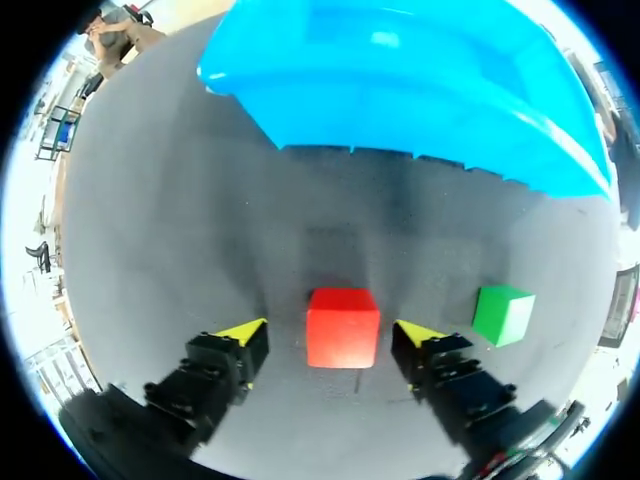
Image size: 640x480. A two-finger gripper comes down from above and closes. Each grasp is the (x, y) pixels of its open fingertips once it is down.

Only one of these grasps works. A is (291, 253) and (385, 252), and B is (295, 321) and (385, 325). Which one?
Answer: B

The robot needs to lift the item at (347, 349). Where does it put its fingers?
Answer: [[290, 319], [391, 320]]

